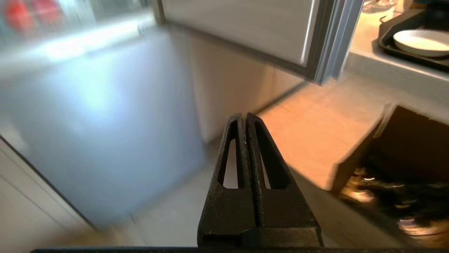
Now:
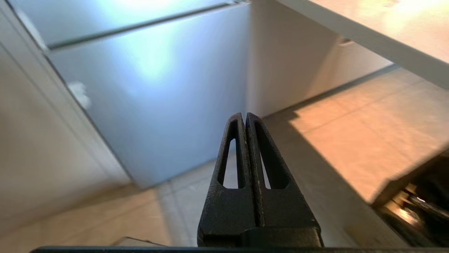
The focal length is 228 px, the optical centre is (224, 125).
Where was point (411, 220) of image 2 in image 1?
[364, 199]
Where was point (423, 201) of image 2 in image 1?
[370, 179]
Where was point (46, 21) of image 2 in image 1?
out of view
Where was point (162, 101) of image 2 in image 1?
[112, 131]
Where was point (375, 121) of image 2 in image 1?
[319, 119]
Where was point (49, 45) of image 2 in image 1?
out of view
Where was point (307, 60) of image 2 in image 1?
[249, 74]
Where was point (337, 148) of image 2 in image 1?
[292, 149]
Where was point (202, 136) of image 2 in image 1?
[160, 161]
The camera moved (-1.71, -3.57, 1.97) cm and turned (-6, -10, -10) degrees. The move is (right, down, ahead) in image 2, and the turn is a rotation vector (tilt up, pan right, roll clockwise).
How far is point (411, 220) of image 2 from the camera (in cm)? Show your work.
Same point in image 1: (364, 199)
Lens distortion: too large to triangulate
Estimated depth ≈ 96.2 cm
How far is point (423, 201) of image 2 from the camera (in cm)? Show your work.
Same point in image 1: (370, 179)
Lens distortion: too large to triangulate
Estimated depth ≈ 93.9 cm
